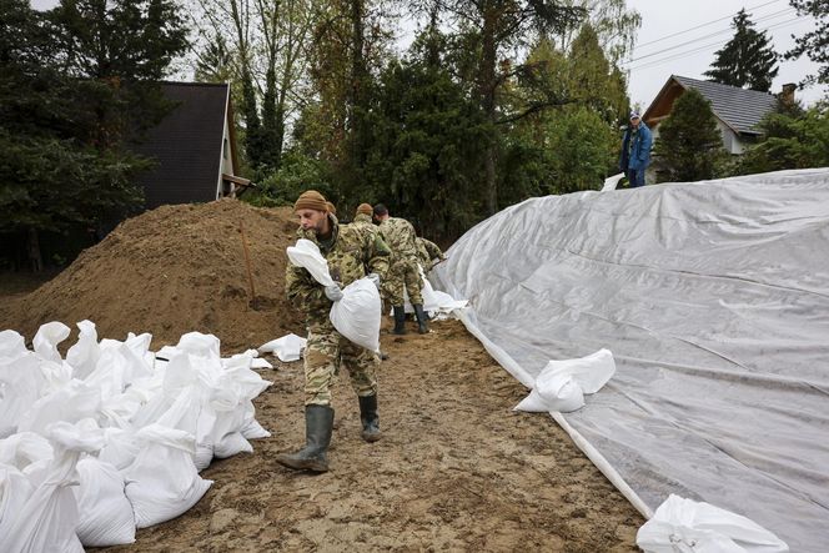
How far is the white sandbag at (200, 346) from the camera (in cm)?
400.0
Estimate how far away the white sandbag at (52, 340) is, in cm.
374.0
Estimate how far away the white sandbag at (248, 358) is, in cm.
377.5
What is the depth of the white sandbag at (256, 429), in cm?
379.1
